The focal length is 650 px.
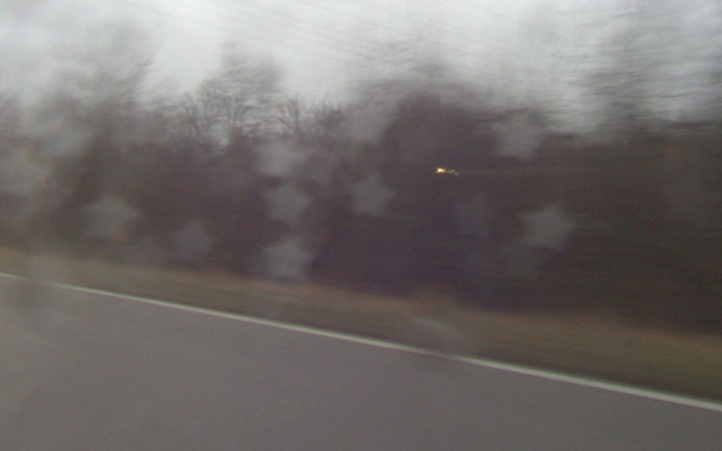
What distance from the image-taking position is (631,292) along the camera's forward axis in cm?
948

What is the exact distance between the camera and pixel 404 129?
1372 centimetres

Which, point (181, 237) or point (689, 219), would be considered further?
point (181, 237)

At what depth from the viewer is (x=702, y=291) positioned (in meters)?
9.59

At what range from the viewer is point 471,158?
11.1 metres

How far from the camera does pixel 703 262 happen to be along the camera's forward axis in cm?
931

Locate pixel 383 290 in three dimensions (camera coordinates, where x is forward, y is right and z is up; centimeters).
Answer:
(1361, 45, -130)

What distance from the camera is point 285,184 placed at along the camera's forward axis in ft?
44.1

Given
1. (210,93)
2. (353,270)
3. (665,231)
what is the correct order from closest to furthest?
1. (665,231)
2. (353,270)
3. (210,93)

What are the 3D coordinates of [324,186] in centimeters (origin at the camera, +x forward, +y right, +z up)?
(1337, -76, 81)

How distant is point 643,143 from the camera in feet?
32.1

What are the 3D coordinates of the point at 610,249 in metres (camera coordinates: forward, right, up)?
(9.42, 3.52, -0.32)

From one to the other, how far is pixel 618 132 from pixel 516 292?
3.34 meters

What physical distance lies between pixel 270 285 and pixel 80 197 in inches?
343

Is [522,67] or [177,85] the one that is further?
[177,85]

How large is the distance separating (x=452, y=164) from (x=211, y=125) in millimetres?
12002

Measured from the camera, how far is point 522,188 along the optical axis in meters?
11.5

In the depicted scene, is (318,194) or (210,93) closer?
(318,194)

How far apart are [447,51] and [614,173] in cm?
441

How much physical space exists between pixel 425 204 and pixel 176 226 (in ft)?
22.6

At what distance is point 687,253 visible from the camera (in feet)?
29.7

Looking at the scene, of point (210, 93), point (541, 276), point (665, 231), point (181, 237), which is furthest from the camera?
point (210, 93)

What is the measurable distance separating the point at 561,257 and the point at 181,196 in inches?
396
